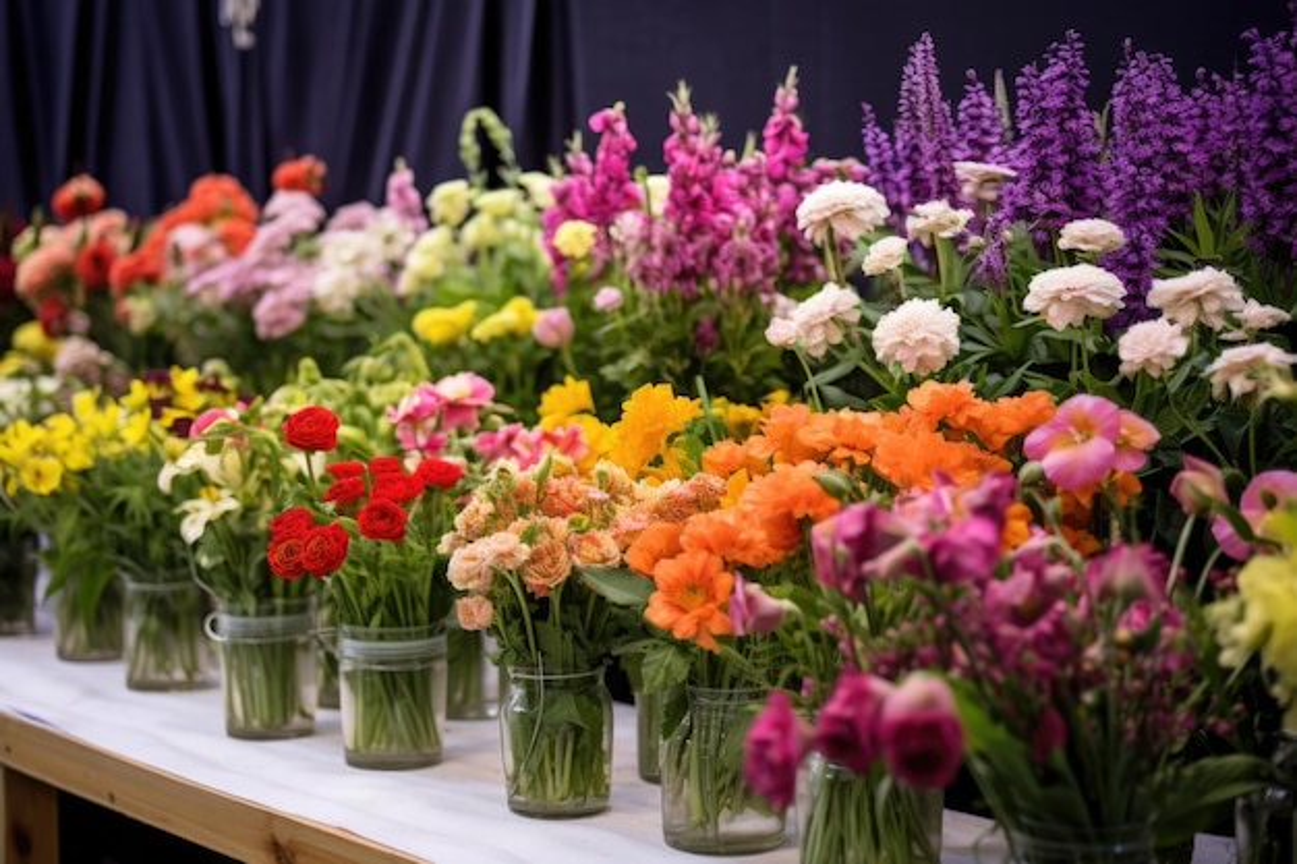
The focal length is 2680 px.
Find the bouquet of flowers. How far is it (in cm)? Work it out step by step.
Pixel: (1024, 645)
Endpoints: (854, 504), (1215, 802)
Size in the image = √((1215 − 854)² + (802 − 504)²) = 468 px
Actual size ≈ 31.9 cm
Distance = focal length × actual size / size in the image = 2680 × 31.9 / 468 = 182.7 cm
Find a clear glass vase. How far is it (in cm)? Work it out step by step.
Pixel: (715, 780)
Endpoints: (705, 688), (724, 854)
Size in the image = √((724 − 705)² + (854 − 688)²) = 167 px
Actual size ≈ 13.9 cm
Distance = focal length × actual size / size in the image = 2680 × 13.9 / 167 = 223.1 cm
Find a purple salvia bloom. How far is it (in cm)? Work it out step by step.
Pixel: (1146, 173)
Endpoints: (1134, 322), (1155, 54)
Size in the image = √((1155 − 1134)² + (322 − 54)²) = 269 px
Actual size ≈ 22.8 cm
Distance = focal length × actual size / size in the image = 2680 × 22.8 / 269 = 227.2 cm
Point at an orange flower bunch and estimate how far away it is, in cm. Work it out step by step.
Pixel: (195, 210)
Endpoints: (110, 280), (247, 193)
Size in the image = √((247 − 110)² + (280 − 193)²) = 162 px
Actual size ≈ 22.4 cm
Distance = focal length × actual size / size in the image = 2680 × 22.4 / 162 = 370.6 cm
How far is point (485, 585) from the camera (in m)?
2.260
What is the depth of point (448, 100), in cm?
361.2
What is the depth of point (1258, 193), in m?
2.237
